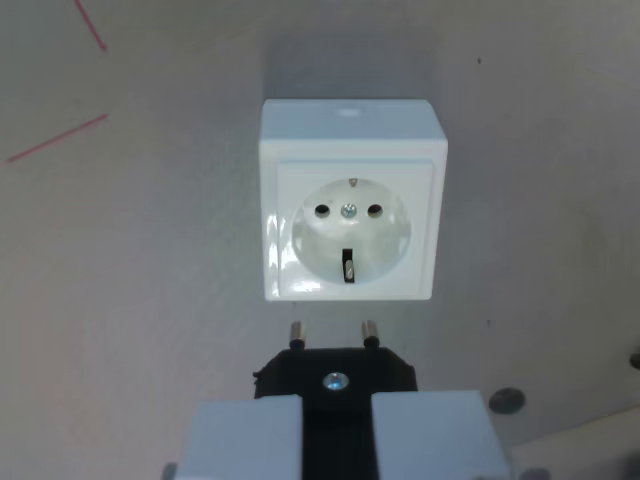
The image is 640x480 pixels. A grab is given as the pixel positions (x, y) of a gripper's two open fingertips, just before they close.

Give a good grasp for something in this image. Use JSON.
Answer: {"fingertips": [[235, 194], [454, 192]]}

